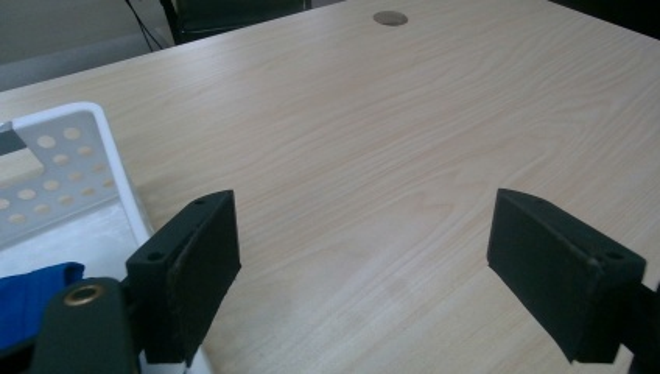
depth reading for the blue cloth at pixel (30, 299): 145 mm.
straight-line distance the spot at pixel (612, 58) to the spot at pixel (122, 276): 554 mm.
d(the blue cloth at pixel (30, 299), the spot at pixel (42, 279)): 9 mm.
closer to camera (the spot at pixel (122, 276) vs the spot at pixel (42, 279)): The spot at pixel (42, 279).
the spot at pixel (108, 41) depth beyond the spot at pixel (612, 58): 831 mm.
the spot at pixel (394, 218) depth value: 249 mm.
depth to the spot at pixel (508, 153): 296 mm.
